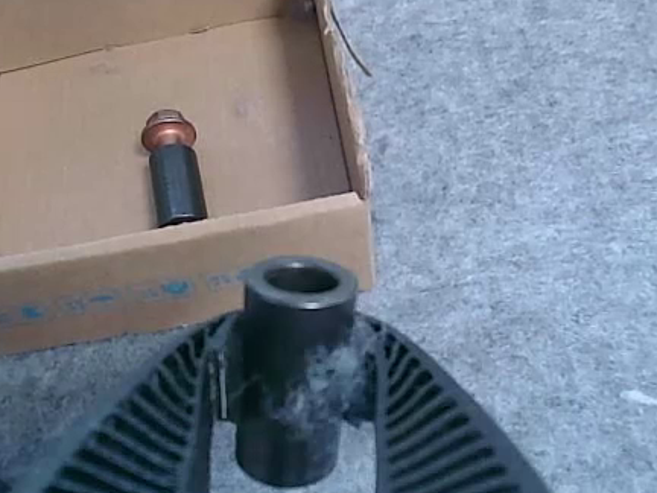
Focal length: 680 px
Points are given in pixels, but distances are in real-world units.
If I drew a straight line from pixel (41, 256) to pixel (627, 181), how long would it be?
Answer:
192 millimeters
please estimate depth for pixel (555, 298)
Answer:
221 millimeters
Say the depth of pixel (627, 181).
Answer:
240 millimeters
What distance separates pixel (589, 28) from pixel (534, 384)?
Answer:
158 millimeters
how far is pixel (297, 382) from pixel (555, 298) in real life
Answer:
134 millimeters
Camera distance of pixel (297, 382)?
Answer:
112 millimeters
Who is nearer to the camera, pixel (534, 384) or pixel (53, 186)?
Answer:
pixel (534, 384)
Pixel (589, 28) and pixel (41, 256): which of them is farther from the lens?
Answer:
pixel (589, 28)
